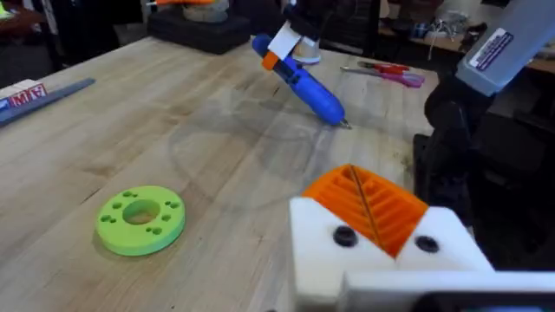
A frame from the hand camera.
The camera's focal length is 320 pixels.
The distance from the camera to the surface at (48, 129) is 18.8 in.
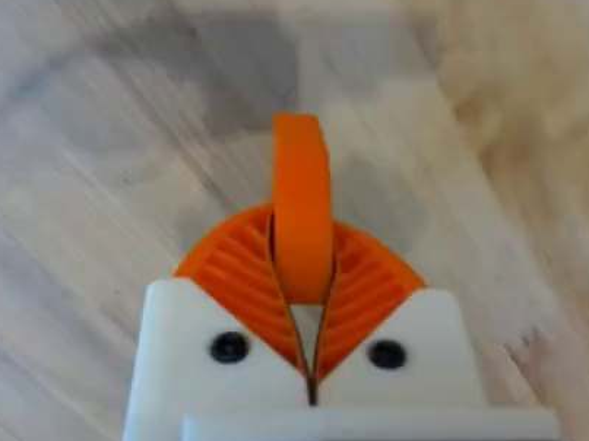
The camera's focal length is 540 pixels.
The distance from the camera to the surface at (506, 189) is 13.0 in.
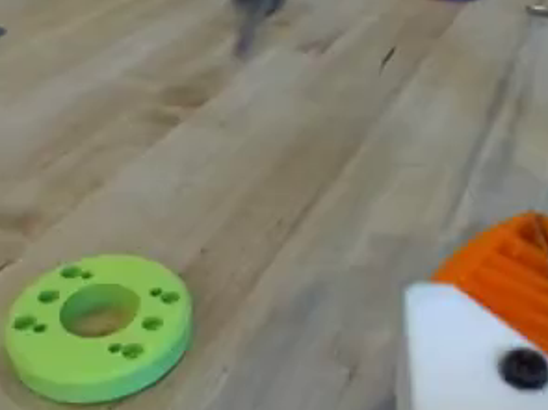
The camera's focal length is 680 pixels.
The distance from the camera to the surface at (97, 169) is 19.4 in.
